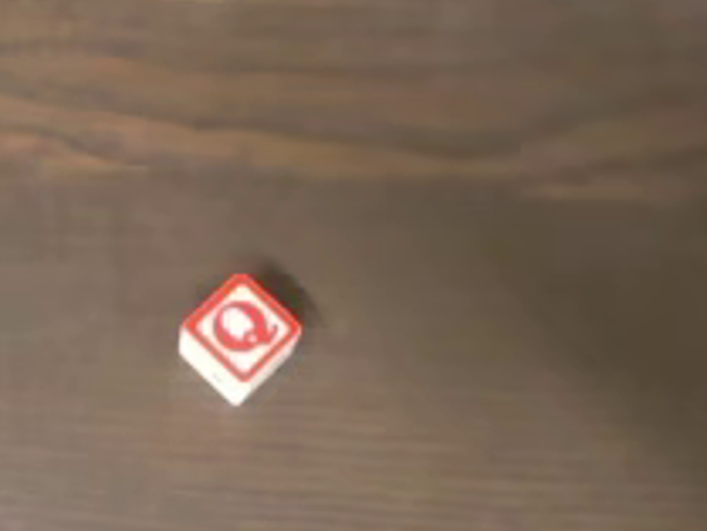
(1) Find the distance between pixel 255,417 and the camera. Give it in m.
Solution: roughly 0.395 metres
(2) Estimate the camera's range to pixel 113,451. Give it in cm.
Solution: roughly 38.1 centimetres
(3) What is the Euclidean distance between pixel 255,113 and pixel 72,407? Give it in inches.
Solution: roughly 5.4 inches
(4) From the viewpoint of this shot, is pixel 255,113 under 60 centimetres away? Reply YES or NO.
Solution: YES
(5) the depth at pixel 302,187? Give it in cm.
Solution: roughly 43.0 centimetres
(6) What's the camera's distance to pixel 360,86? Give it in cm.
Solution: roughly 44.9 centimetres
